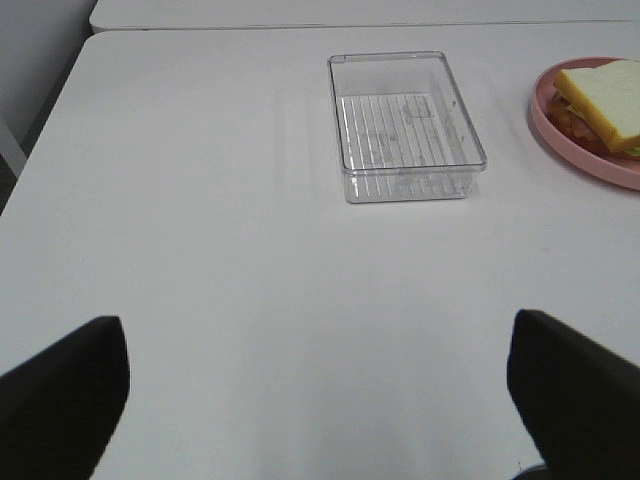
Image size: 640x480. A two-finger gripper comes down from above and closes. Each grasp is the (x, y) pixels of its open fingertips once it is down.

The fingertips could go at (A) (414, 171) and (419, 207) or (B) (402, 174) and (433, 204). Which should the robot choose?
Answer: A

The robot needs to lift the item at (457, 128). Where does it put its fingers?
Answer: [[430, 129], [483, 132]]

